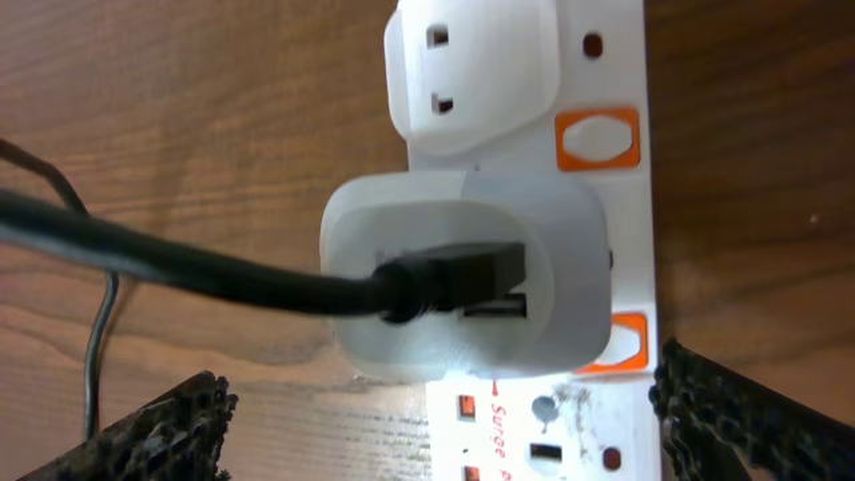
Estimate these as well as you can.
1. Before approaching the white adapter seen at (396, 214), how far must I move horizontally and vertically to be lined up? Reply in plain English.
0.006 m to the left and 0.037 m up, then it's aligned.
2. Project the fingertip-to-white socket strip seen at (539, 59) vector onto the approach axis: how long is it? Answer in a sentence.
It's 0.044 m.
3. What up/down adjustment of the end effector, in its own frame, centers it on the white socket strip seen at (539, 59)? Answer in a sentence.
Moving 0.067 m up aligns it.
